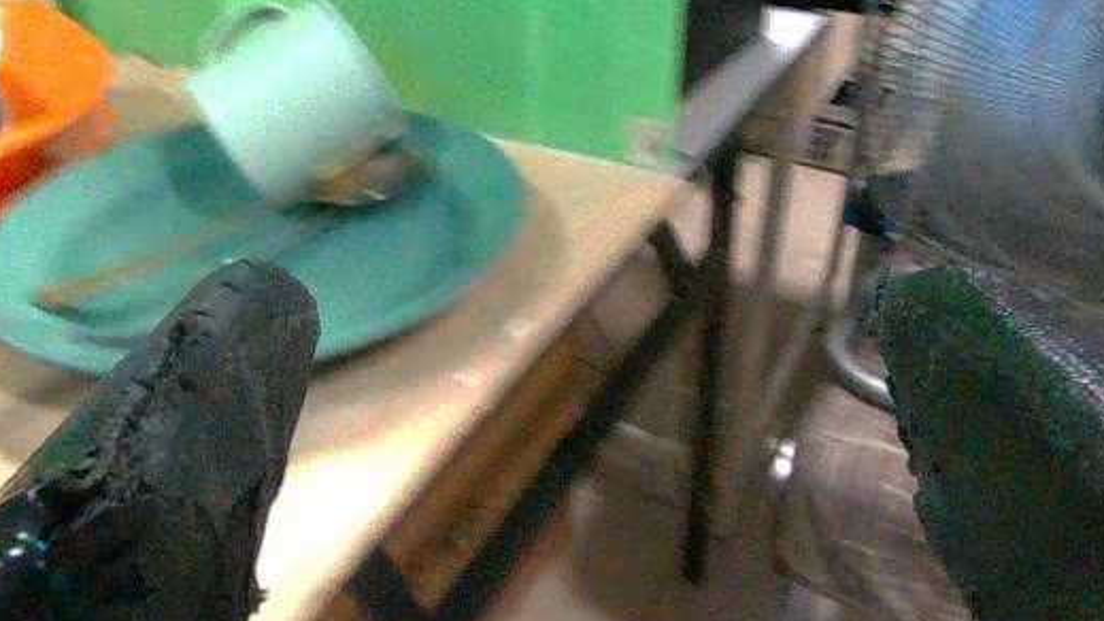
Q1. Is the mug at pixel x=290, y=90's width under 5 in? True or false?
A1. true

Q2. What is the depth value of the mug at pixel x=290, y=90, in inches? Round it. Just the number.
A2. 15

